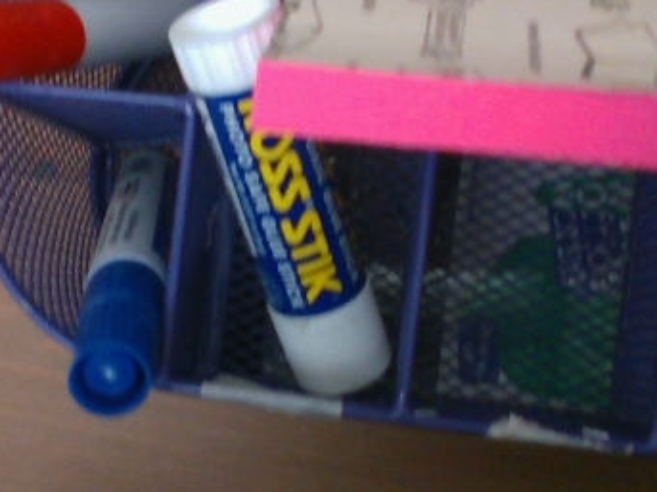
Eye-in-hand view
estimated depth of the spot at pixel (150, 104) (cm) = 20.7
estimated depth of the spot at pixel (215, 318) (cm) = 24.5
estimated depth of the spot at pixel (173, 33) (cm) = 19.5
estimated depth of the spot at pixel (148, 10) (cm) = 24.1
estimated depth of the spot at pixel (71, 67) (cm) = 22.2
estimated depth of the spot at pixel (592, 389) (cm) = 27.8
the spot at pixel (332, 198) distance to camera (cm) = 21.2
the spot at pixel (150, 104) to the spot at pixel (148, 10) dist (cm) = 4.2
